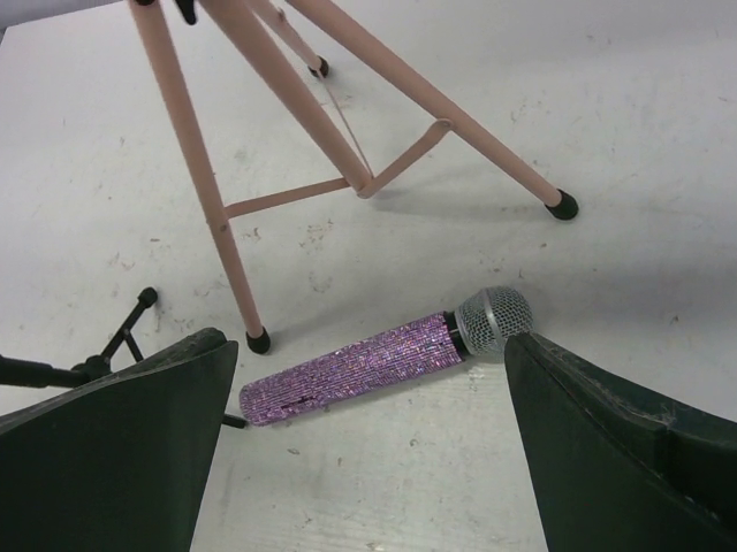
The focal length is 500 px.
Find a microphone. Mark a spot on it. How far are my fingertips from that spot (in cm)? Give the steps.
Where the fingertips would meet: at (367, 336), depth ≈ 14.9 cm
Microphone: at (416, 350), depth ≈ 36.5 cm
Forward = object depth − fingertip depth = 36.5 − 14.9 = 21.6 cm
Right of the fingertips ≈ 3.1 cm
Down from the fingertips ≈ 3.6 cm
Distance = √(forward² + right² + down²) = √(21.6² + 3.1² + 3.6²) = 22.1 cm
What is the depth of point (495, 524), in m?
0.35
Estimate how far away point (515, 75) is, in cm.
45.1
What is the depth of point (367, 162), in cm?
47.5
